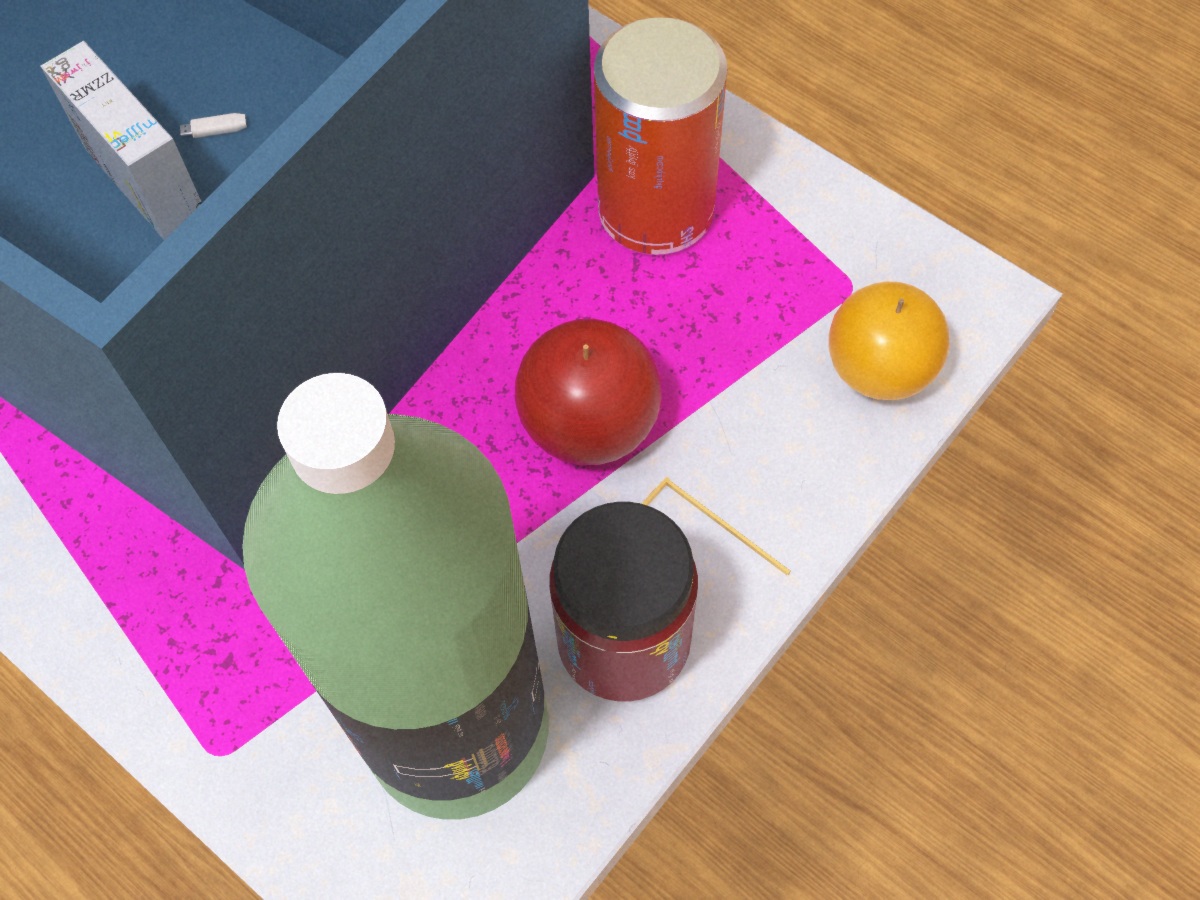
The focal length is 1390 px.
Question: The hex key at (716, 520) and the bottle at (401, 596): which of them is farther from the lens?
Answer: The hex key, I'd say.

Question: Need depth of the jar at (623, 600) from the camera. Use centimetres.
Answer: Somewhere near 58.2 cm.

Question: checking depth order, the box at (123, 138) or the point at (510, 772) nearer the camera?
Answer: The point at (510, 772) is closer to the camera.

Question: Is it the case that the point at (658, 588) is closer to the camera than the point at (82, 193)? Answer yes or no.
Answer: yes

Question: Depth-wise, the point at (408, 509) or the point at (1123, 551): which comes first?
Answer: The point at (408, 509), by the look of it.

Question: Depth of the point at (496, 211) from the viewer in centimetres?
Answer: Its depth is about 71.8 cm.

Question: How far does the camera sit from the point at (206, 397) in centimetres?
Answer: The camera is 57.7 cm from the point at (206, 397).

